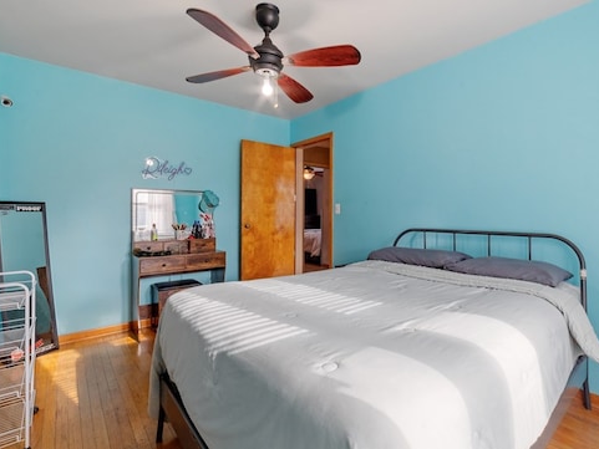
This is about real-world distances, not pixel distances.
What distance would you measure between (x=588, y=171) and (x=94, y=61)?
4.00 metres

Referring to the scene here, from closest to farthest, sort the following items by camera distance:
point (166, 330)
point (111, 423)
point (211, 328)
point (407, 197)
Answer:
1. point (211, 328)
2. point (166, 330)
3. point (111, 423)
4. point (407, 197)

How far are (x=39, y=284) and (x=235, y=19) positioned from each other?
2.75 meters

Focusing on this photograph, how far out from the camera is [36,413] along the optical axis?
7.23ft

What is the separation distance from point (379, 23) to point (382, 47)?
0.36 m

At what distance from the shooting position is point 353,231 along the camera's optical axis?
3.76 m

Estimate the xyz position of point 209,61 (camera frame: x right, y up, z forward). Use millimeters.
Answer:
(-763, 1429, 3049)

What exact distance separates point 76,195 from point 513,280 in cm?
380

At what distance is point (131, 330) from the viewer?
146 inches

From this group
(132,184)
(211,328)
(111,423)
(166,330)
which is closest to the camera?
(211,328)

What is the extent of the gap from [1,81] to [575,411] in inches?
197

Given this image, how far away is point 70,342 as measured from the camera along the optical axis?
3412 mm

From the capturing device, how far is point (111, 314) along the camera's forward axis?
3643 mm

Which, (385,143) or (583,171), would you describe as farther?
(385,143)

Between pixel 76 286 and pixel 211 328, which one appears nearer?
pixel 211 328

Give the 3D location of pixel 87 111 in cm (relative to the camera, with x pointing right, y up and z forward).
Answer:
(-201, 109, 350)

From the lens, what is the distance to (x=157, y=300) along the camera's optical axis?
3.64 metres

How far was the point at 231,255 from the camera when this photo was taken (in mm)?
4339

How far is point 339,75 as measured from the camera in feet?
10.5

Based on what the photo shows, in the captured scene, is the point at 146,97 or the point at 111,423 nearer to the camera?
the point at 111,423

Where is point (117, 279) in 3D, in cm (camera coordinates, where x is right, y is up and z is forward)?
(-183, -56, 367)

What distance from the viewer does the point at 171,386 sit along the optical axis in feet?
5.39

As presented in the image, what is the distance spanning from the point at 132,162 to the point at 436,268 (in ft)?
10.4
